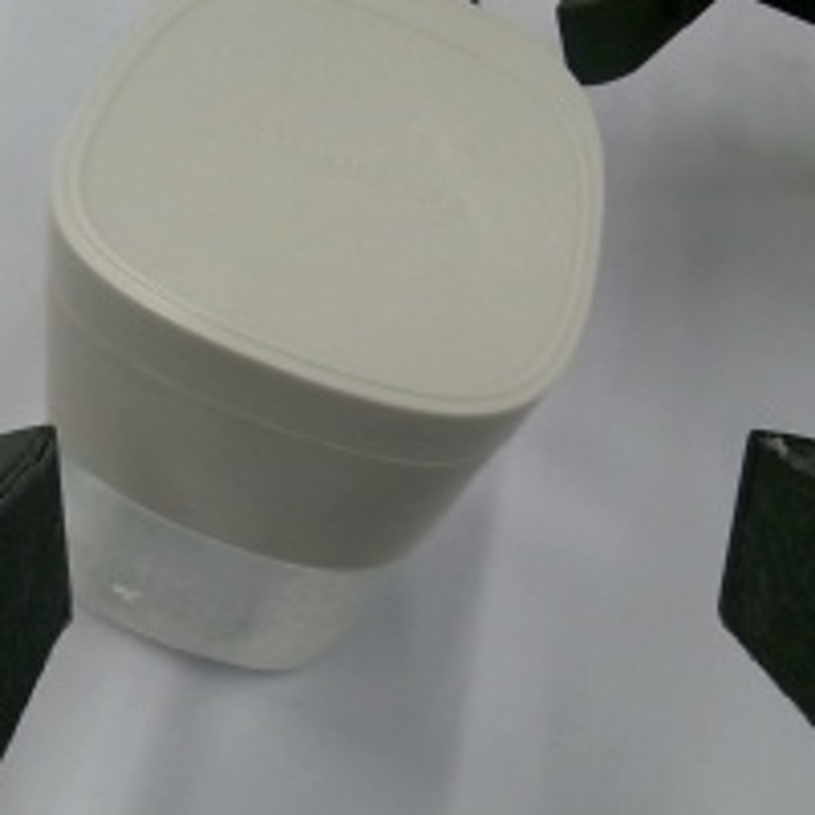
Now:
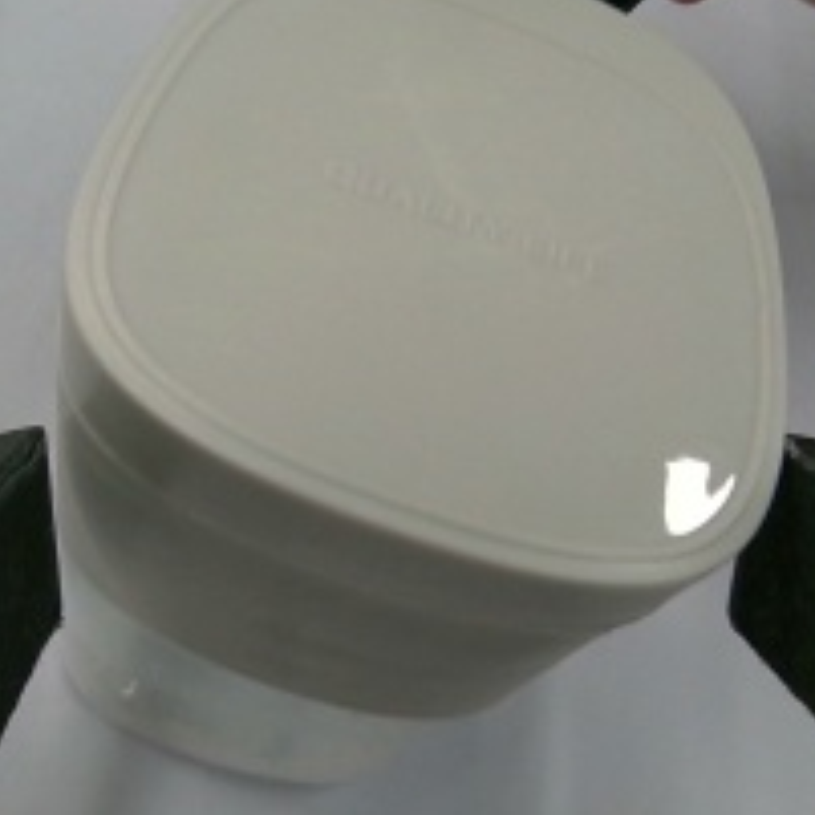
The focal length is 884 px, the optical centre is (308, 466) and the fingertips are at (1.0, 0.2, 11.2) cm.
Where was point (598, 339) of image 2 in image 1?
[449, 249]
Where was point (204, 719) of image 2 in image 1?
[178, 595]
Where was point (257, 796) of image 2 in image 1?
[225, 685]
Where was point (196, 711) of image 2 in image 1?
[171, 587]
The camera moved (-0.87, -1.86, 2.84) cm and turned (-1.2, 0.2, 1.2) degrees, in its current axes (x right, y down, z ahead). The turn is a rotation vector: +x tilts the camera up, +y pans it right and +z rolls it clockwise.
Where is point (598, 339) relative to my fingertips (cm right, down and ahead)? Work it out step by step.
In image 1: (449, 249)
Lens distortion: small
Corrected for the turn = (449, 249) rotated by (1.2, -0.2, -1.2) degrees = (442, 226)
Shift in x = 442 - 598 = -156 px
Pixels from centre = 442 - 308 = 134 px
Depth = (focal length * move right - pixels from centre * move ahead) / shift = (884 * (-0.87) - 134 * 2.84) / (-156) = (-769.08 - 380.56) / (-156) = -1149.64 / (-156) = 7.4 cm
Right of the camera = (x - centre x) * depth / focal length = (598 - 308) * 7.4 / 884 = 2.4 cm
Down from the camera = (y - centre y) * depth / focal length = (339 - 466) * 7.4 / 884 = -1.1 cm
From the fingertips = (right, down, depth) - fingertips = (2.4, -1.1, 7.4) - (1.0, 0.2, 11.2) = (1.4, -1.3, -3.8) cm
If I closed now, would that point be between the fingertips? no
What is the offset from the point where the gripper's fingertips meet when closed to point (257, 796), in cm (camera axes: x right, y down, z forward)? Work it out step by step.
In image 1: (225, 685)
Lens distortion: small
Corrected for the turn = (225, 685) rotated by (1.2, -0.2, -1.2) degrees = (227, 667)
Shift in y = 667 - 796 = -129 px
Pixels from centre = 667 - 466 = 201 px
Depth = (focal length * move down - pixels from centre * move ahead) / shift = (884 * (-1.86) - 201 * 2.84) / (-129) = (-1644.24 - 570.84) / (-129) = -2215.08 / (-129) = 17.2 cm
Right of the camera = (x - centre x) * depth / focal length = (257 - 308) * 17.2 / 884 = -1.0 cm
Down from the camera = (y - centre y) * depth / focal length = (796 - 466) * 17.2 / 884 = 6.4 cm
From the fingertips = (right, down, depth) - fingertips = (-1.0, 6.4, 17.2) - (1.0, 0.2, 11.2) = (-2.0, 6.2, 6.0) cm
If I closed now, would that point be between the fingertips? no
